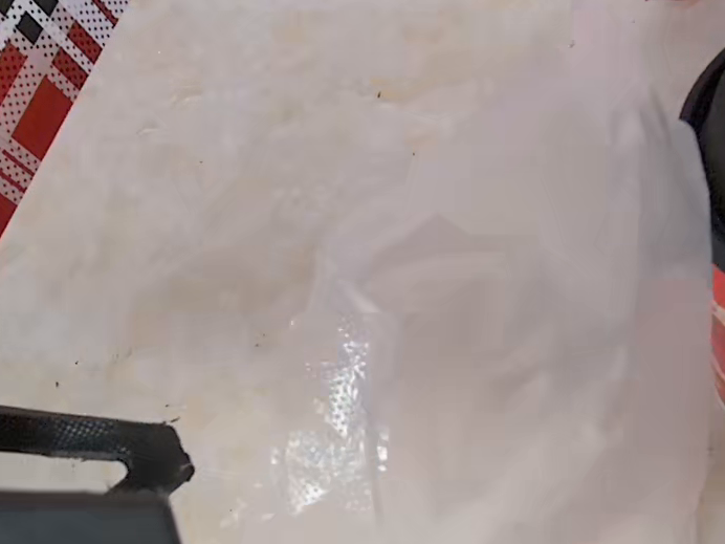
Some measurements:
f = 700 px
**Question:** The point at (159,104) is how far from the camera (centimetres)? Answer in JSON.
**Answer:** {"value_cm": 60.0}

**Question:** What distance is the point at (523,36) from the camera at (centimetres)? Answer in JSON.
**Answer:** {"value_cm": 47.7}

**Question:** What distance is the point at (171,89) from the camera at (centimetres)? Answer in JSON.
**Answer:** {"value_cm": 60.2}

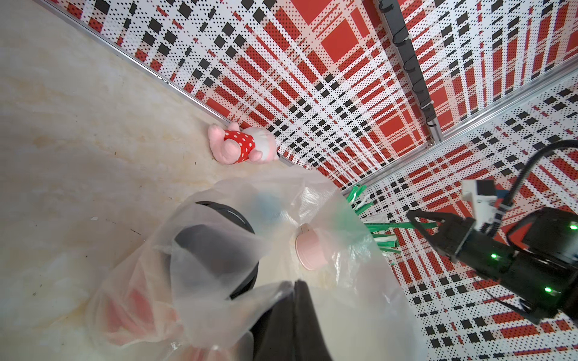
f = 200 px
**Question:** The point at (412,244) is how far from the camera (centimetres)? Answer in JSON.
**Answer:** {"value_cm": 74.1}

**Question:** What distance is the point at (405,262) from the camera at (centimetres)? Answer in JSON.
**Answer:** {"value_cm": 74.0}

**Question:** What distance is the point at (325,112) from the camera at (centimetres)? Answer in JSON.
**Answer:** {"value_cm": 65.6}

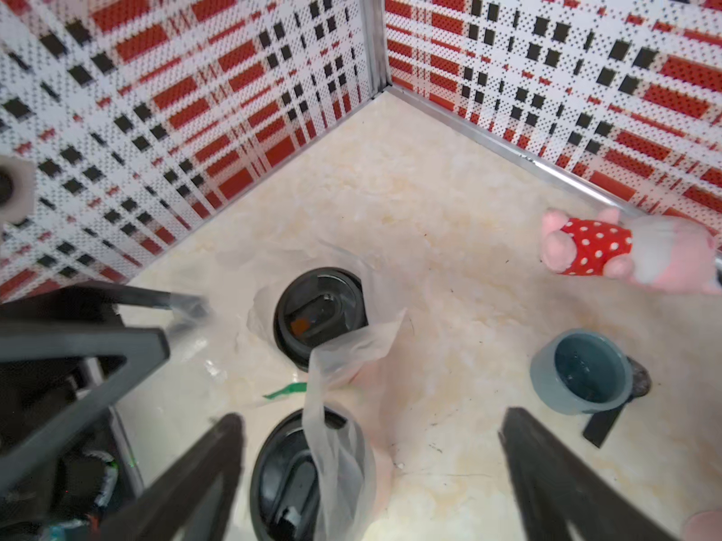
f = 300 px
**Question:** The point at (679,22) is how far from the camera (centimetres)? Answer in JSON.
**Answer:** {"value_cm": 32.5}

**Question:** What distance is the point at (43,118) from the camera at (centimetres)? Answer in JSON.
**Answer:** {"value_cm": 39.7}

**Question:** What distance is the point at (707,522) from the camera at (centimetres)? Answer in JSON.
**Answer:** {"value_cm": 29.1}

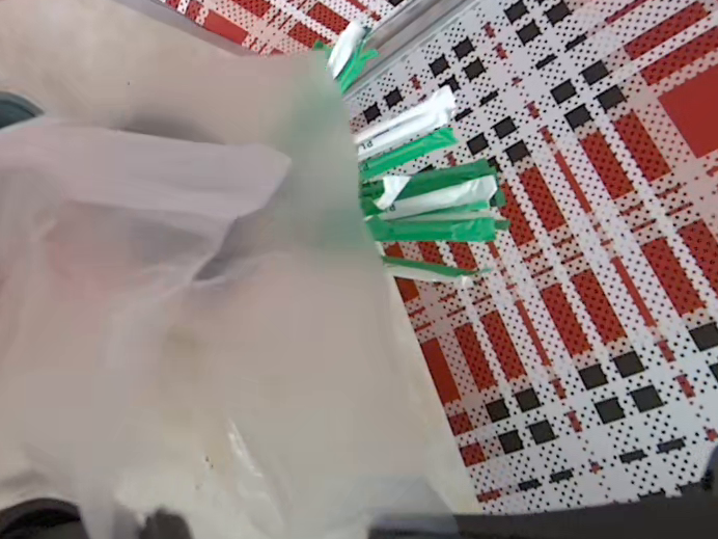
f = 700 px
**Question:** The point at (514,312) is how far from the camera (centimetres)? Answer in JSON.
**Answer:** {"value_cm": 84.3}

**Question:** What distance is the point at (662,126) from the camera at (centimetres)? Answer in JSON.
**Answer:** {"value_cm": 78.2}

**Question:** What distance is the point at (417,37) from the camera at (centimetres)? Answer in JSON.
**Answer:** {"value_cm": 91.9}

